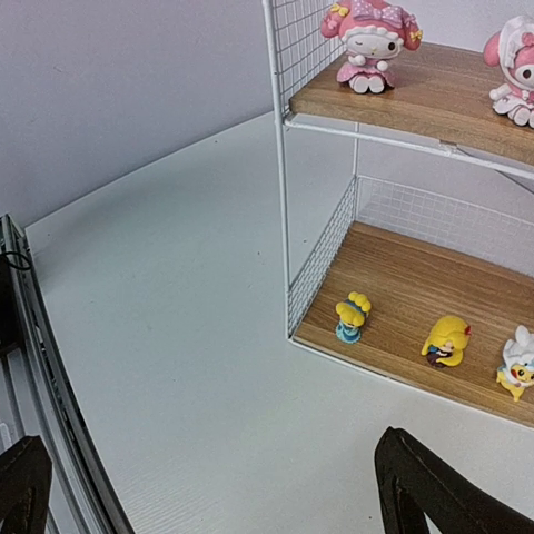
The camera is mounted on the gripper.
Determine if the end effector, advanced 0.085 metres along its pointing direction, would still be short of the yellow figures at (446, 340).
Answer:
Yes.
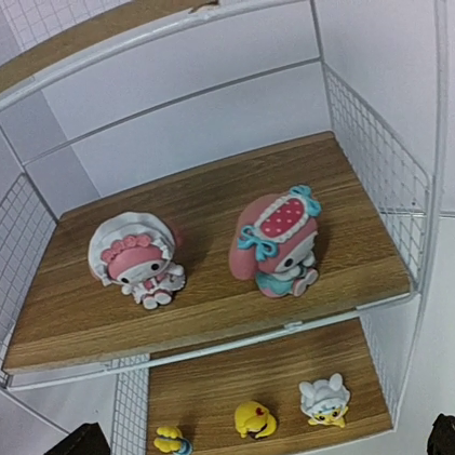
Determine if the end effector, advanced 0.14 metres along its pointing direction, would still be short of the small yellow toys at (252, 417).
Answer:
Yes.
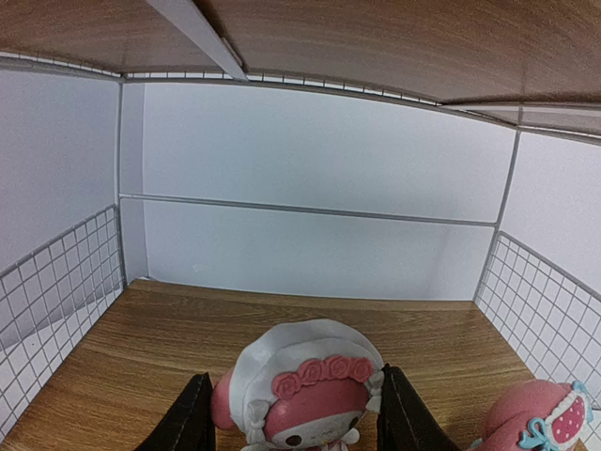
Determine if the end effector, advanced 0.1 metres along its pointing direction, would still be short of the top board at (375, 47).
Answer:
No.
